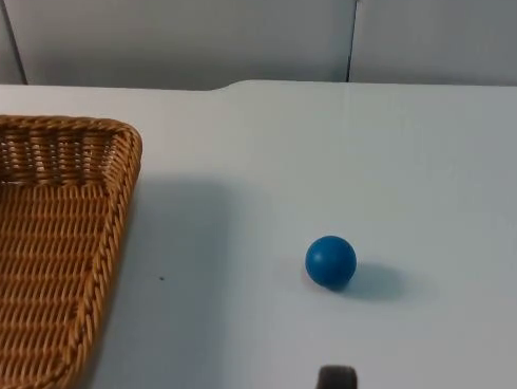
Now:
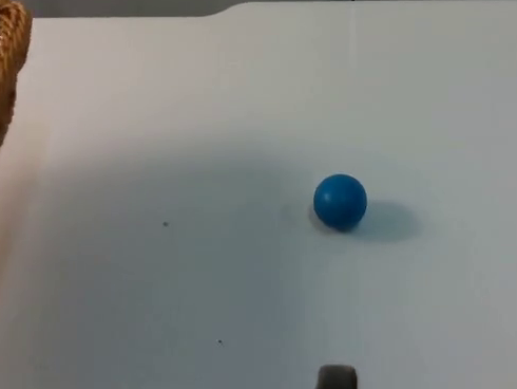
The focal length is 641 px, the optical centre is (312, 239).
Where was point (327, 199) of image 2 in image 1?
[319, 259]
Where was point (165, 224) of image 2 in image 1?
[162, 280]
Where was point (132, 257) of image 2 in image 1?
[129, 310]
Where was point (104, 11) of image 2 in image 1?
[113, 84]
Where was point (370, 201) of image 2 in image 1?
[361, 262]
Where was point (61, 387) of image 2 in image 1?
out of view
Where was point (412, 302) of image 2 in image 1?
[400, 360]
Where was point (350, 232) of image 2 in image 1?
[343, 290]
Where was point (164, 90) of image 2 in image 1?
[166, 156]
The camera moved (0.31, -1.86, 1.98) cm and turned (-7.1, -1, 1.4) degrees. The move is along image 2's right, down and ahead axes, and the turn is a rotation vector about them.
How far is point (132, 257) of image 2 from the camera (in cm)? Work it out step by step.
In image 1: (129, 310)
Lens distortion: small
With the camera's turn undone = (129, 310) rotated by (7.1, 1, -1.4) degrees = (143, 234)
Shift in y = 234 - 257 = -23 px
Pixels from centre = 234 - 239 = -5 px
Depth = (focal length · move down - pixels from centre · move ahead) / shift = (641 · (-1.86) - (-5) · 1.98) / (-23) = (-1192.26 - (-9.9)) / (-23) = -1182.36 / (-23) = 51.4 cm
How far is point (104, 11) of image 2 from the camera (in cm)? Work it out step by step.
In image 1: (113, 84)
Lens distortion: small
With the camera's turn undone = (113, 84) rotated by (7.1, 1, -1.4) degrees = (113, 3)
Shift in x = 113 - 104 = 9 px, too small to triangulate
Depth ≈ 77.7 cm
